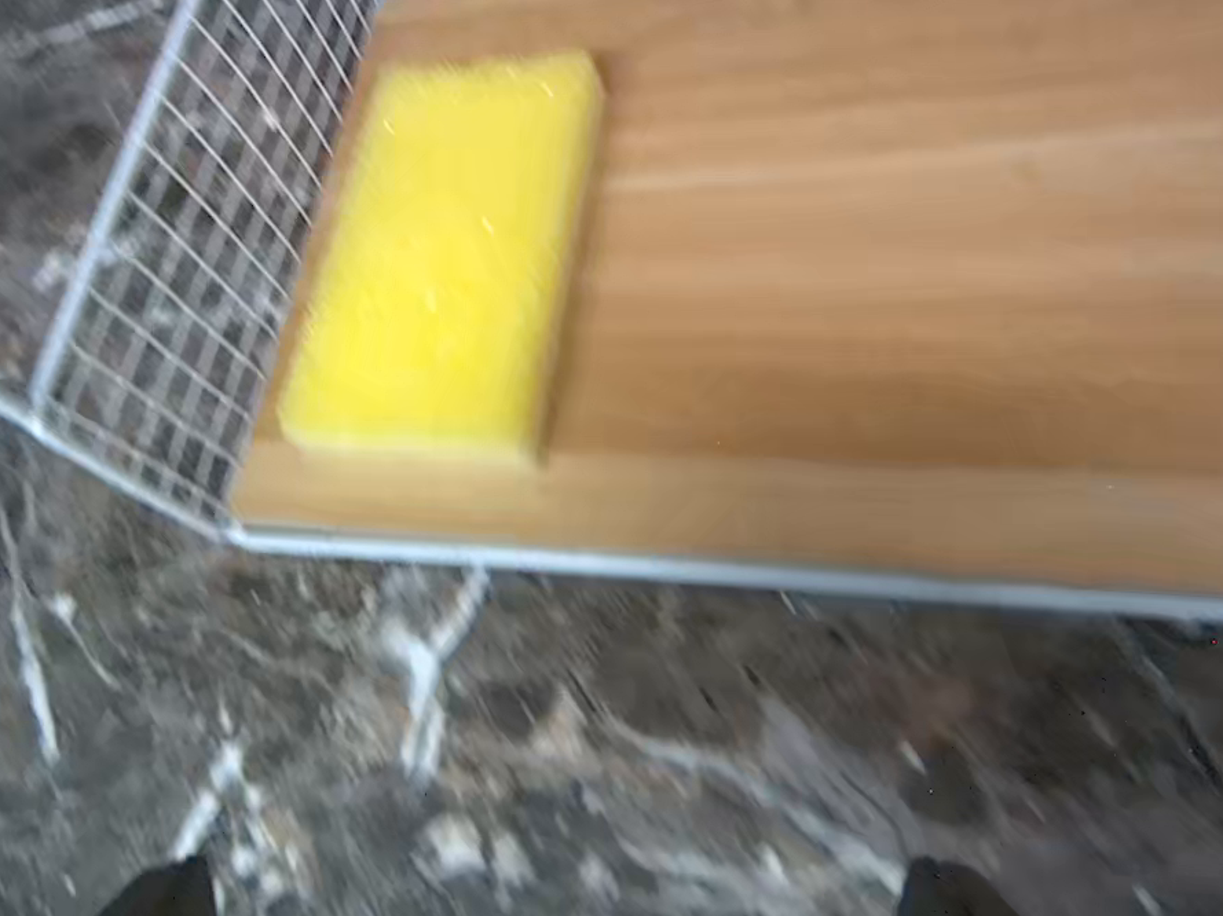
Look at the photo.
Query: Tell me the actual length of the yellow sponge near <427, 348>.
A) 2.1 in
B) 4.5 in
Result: B
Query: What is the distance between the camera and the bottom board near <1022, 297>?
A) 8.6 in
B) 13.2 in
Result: A
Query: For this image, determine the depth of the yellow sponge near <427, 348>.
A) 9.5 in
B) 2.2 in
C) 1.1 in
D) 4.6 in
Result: A
